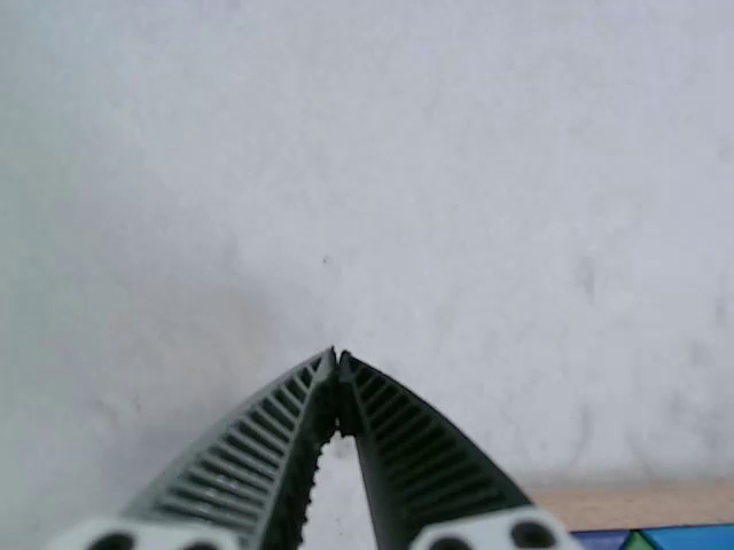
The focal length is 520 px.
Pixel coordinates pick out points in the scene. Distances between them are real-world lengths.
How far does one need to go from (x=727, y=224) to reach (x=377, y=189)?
0.110 m

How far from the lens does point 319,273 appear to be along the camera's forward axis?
5.68 inches

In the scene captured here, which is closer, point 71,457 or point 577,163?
point 71,457

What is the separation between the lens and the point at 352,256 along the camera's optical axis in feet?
0.479

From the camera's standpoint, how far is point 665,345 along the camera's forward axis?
0.156 metres

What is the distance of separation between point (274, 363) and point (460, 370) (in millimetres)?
52

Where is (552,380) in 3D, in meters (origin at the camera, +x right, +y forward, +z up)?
(0.057, 0.150, -0.032)

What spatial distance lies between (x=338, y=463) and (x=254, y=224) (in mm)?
69

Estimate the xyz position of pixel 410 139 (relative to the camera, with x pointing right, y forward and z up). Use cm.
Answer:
(1.6, 15.2, 3.8)

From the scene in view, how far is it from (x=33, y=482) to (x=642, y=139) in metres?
0.197

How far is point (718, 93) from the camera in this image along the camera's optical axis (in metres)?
0.167

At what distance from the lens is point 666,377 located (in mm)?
155

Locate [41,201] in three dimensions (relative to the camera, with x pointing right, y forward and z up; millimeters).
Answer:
(-82, 137, 18)

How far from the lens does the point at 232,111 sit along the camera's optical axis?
14.6cm

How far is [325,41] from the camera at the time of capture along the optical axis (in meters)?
0.150

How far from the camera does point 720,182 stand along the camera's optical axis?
16.3 cm

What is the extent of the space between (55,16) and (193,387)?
10.8 centimetres

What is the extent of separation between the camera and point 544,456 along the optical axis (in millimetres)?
149

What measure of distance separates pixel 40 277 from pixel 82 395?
1.27 inches

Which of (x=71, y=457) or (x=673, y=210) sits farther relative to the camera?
(x=673, y=210)
